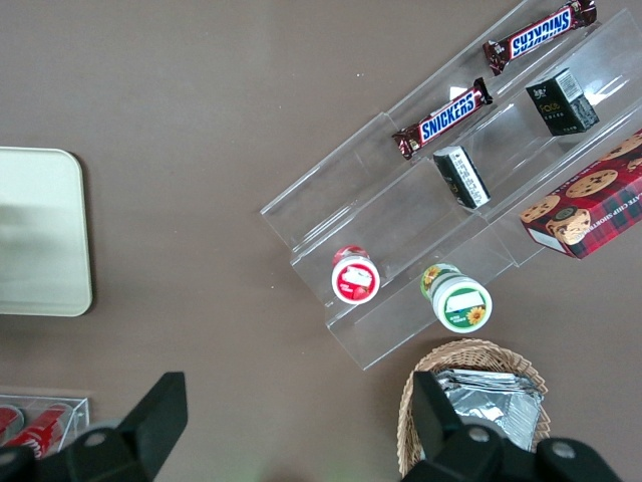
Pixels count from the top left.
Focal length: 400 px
Can you tell how far the point at x=414, y=245 is from the camera?

The camera is 0.598 metres from the point at x=414, y=245.

If I'm looking through this camera, how far away is the point at x=339, y=325?

It's 0.564 metres away.

How far away from the viewer does the point at x=198, y=153 sit?

Its depth is about 0.569 metres.

